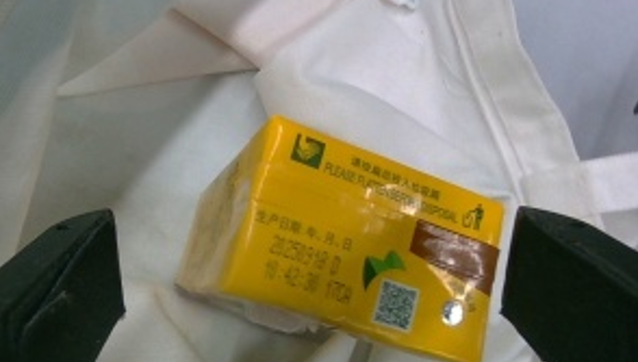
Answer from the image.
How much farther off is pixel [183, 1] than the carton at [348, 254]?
112 mm
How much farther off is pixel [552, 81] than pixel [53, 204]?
109 mm
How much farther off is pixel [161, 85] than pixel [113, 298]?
126 mm
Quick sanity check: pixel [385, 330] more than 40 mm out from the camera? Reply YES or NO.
YES
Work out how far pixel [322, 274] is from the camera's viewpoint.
102 mm
